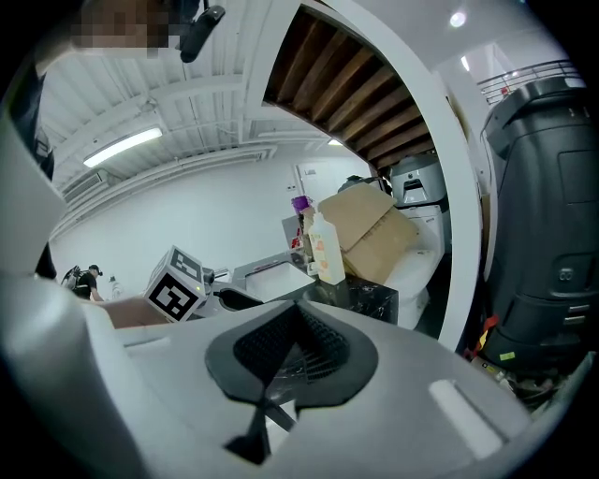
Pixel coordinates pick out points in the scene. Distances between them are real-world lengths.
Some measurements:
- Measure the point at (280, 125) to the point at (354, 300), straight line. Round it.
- 2.9 m
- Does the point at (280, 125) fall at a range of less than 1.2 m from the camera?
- No
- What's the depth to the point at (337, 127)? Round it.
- 1.8 m
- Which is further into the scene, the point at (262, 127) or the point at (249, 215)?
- The point at (249, 215)
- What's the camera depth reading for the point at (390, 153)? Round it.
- 1.9 m
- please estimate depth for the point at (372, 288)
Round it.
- 0.4 m
